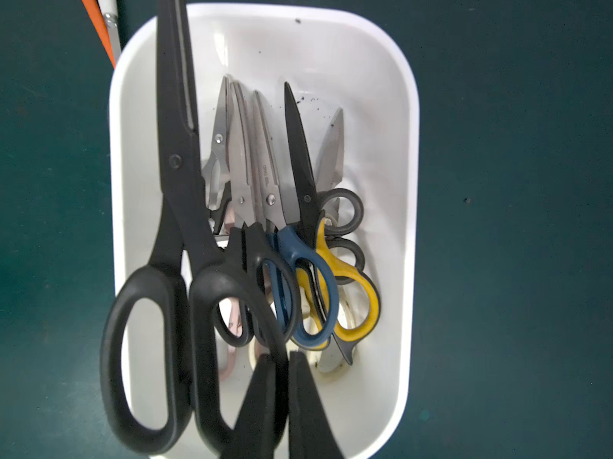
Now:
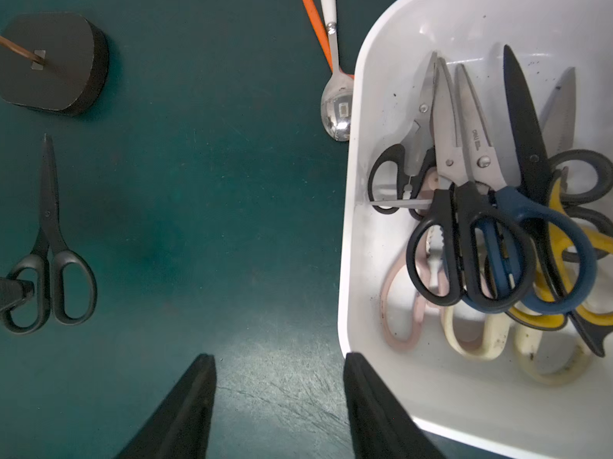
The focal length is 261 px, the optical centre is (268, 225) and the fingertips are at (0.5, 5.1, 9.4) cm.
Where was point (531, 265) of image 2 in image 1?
[297, 304]
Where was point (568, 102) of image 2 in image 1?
[338, 140]
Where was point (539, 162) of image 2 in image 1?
[311, 202]
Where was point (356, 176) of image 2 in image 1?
[125, 228]
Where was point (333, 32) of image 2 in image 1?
[113, 25]
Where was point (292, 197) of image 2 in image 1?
[86, 231]
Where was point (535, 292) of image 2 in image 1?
[303, 326]
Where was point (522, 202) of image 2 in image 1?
[295, 244]
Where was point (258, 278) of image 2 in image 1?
[53, 335]
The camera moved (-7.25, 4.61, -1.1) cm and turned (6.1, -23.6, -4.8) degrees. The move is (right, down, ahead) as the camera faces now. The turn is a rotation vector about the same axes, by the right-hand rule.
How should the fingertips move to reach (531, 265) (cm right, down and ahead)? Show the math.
Match in image 1: (297, 304)
Lens distortion: small
Without the rotation = (297, 304) rotated by (-6.1, 23.6, 4.8) degrees = (413, 358)
Disparity in x = 413 - 531 = -118 px
Pixels from centre = 413 - 268 = 145 px
Depth = (focal length * move right - pixels from centre * move ahead) / disparity = (261 * (-7.25) - 145 * (-1.1)) / (-118) = (-1892.25 - (-159.5)) / (-118) = -1732.75 / (-118) = 14.7 cm
Right of the camera ~ 14.9 cm
Down from the camera ~ 2.1 cm
From the fingertips = (right, down, depth) - fingertips = (14.9, 2.1, 14.7) - (0.5, 5.1, 9.4) = (14.4, -3.0, 5.3) cm
Between the fingers? no
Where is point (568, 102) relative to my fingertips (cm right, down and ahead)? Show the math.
Match in image 1: (338, 140)
Lens distortion: small
Without the rotation = (338, 140) rotated by (-6.1, 23.6, 4.8) degrees = (479, 166)
Disparity in x = 479 - 568 = -89 px
Pixels from centre = 479 - 268 = 211 px
Depth = (focal length * move right - pixels from centre * move ahead) / disparity = (261 * (-7.25) - 211 * (-1.1)) / (-89) = (-1892.25 - (-232.1)) / (-89) = -1660.15 / (-89) = 18.7 cm
Right of the camera ~ 21.7 cm
Down from the camera ~ -8.3 cm
From the fingertips = (right, down, depth) - fingertips = (21.7, -8.3, 18.7) - (0.5, 5.1, 9.4) = (21.2, -13.4, 9.3) cm
Between the fingers? no
